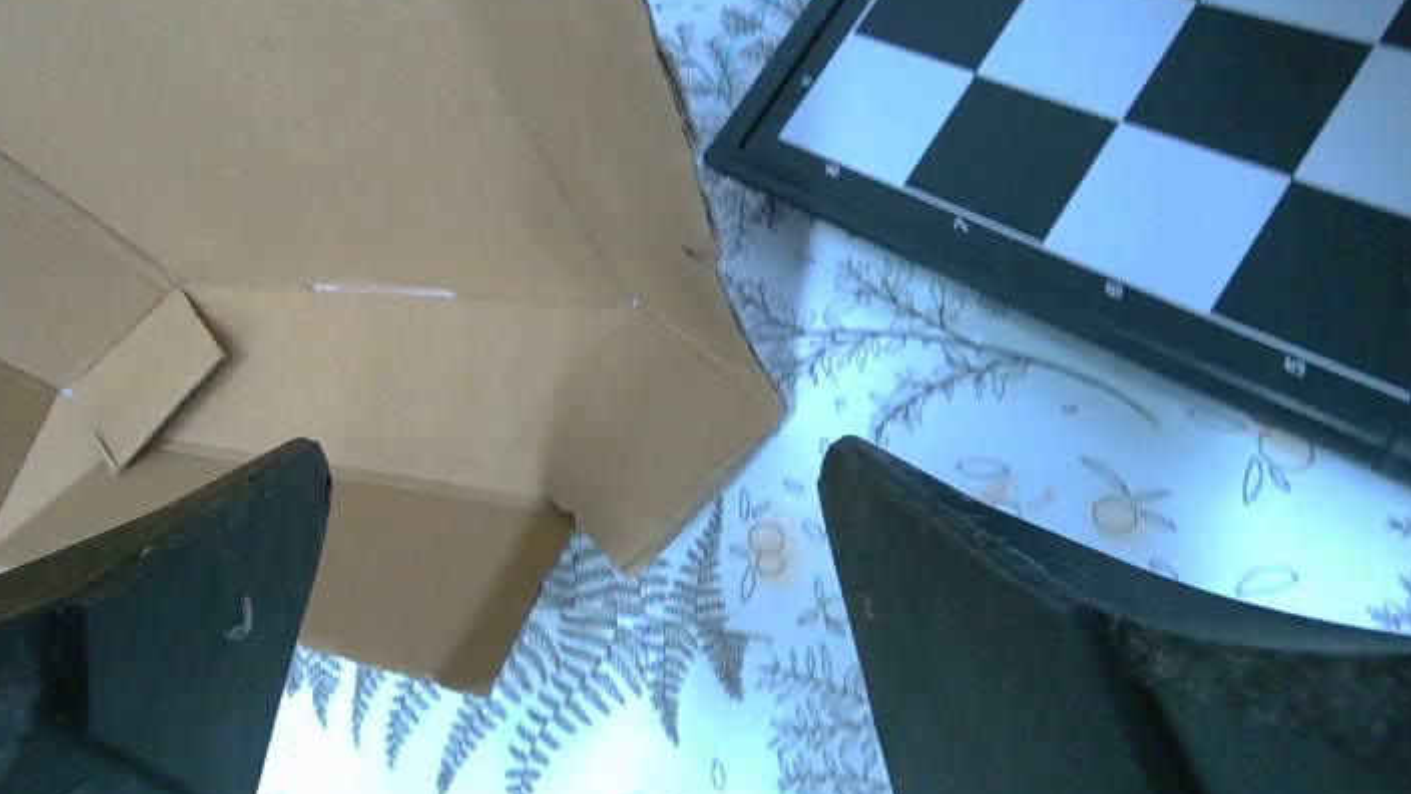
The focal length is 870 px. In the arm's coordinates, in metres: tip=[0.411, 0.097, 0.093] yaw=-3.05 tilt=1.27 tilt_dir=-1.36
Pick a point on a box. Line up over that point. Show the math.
Box: at (205, 151)
Going straight down, the gripper lands at: (701, 537)
Gap right in the picture: about -0.113 m
Gap up in the picture: about 0.101 m
Picture right, in the arm's axes = (cos(yaw), sin(yaw)) = (cos(-3.05), sin(-3.05)) = (-0.996, -0.091)
Picture up, in the arm's axes = (-sin(yaw), cos(yaw)) = (0.091, -0.996)
Move = gap right * picture right + gap up * picture up = -0.113 * (-0.996, -0.091) + 0.101 * (0.091, -0.996) = (0.122, -0.090) m
Target = tip + move = (0.411, 0.097) + (0.122, -0.090) = (0.533, 0.007) m
Distance to move = sqrt(0.122^2 + (-0.090)^2) = 0.152 m
Lined up before moving (within 0.02 m)? 0.152 >= 0.02, so no
